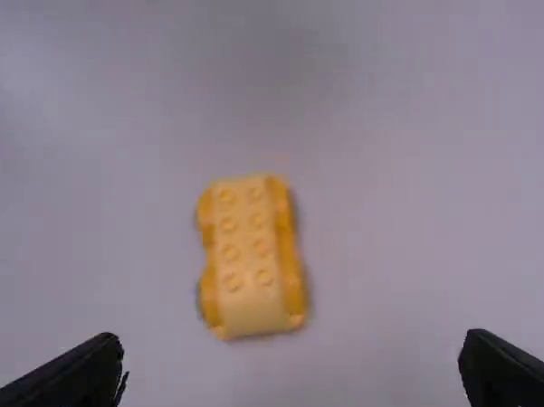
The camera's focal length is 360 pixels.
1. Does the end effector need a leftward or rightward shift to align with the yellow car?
left
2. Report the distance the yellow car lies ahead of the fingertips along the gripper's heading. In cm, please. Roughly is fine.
9
